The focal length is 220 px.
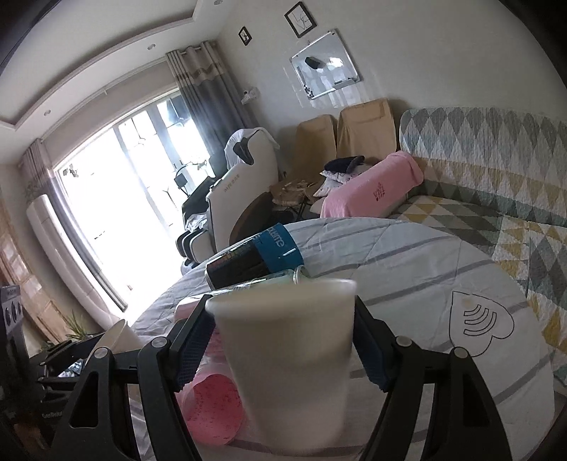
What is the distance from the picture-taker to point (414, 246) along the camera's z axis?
0.683ft

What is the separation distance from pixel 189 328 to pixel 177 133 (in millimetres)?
2845

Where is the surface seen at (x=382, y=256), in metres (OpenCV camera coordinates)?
(0.112, 0.015, 0.221)

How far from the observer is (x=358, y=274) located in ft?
0.709

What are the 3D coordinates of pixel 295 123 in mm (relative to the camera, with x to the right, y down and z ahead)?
(151, -1147, 1874)

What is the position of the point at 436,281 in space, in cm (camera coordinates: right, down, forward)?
(14.2, 3.5, 15.9)

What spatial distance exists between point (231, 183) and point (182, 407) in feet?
5.334

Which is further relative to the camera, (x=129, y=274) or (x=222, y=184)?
(x=129, y=274)

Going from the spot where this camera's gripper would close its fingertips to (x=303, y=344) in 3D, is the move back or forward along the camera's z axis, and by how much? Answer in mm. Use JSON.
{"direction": "back", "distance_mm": 61}

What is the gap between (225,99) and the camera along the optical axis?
2143mm

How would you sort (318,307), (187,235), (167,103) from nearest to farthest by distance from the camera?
1. (318,307)
2. (187,235)
3. (167,103)

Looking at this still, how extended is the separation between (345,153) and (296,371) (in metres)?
1.582

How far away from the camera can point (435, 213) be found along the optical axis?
758mm

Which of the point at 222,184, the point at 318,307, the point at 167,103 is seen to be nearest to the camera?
the point at 318,307

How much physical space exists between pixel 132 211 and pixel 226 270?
2.632 metres

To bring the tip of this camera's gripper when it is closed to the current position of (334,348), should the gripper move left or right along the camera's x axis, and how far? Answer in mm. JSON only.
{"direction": "right", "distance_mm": 19}

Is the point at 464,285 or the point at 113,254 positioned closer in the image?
the point at 464,285

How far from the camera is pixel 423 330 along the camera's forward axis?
13.0cm

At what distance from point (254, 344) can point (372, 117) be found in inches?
56.46

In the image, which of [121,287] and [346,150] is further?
[121,287]

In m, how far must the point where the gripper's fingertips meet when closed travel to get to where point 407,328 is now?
0.103

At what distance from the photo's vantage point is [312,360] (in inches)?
2.71

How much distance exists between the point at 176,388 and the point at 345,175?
1.265m

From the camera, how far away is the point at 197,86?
1.928 meters

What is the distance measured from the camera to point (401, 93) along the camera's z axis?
0.888m

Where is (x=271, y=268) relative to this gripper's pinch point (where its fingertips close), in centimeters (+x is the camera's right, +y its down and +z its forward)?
(-1.1, -0.8, 10.6)

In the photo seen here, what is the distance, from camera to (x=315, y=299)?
0.072 m
